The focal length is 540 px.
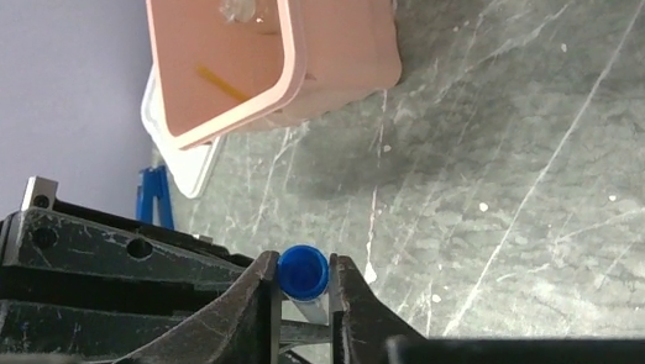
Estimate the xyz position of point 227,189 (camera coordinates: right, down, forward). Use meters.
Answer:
(-0.125, 0.010, 0.715)

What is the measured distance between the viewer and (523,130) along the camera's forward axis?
1.300 feet

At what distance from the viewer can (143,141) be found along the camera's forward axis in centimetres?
89.7

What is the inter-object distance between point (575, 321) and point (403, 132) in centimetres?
21.0

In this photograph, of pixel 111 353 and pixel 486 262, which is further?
pixel 486 262

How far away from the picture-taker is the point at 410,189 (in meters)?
0.480

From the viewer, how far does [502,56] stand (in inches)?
16.01

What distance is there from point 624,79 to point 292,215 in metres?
0.368

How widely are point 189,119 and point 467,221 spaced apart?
27.9cm

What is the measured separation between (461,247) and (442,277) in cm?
3.4

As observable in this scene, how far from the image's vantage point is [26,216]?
18.8 centimetres

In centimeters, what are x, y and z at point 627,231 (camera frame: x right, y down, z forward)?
(19.9, 3.2, 34.4)

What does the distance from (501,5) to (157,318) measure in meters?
0.340

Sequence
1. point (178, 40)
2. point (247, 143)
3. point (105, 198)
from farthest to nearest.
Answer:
point (105, 198)
point (247, 143)
point (178, 40)

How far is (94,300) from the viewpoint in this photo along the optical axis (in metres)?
0.198

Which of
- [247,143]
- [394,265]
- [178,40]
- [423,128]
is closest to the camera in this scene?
[423,128]

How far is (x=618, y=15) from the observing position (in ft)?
1.125

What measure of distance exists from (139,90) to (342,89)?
55.4cm

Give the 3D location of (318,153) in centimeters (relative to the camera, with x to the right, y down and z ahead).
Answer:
(-0.4, -3.0, 57.3)

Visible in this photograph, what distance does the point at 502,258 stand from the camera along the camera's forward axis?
1.358ft

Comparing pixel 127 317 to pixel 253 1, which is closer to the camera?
pixel 127 317

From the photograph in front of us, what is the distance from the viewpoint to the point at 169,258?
0.201 meters

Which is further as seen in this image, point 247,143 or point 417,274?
point 247,143
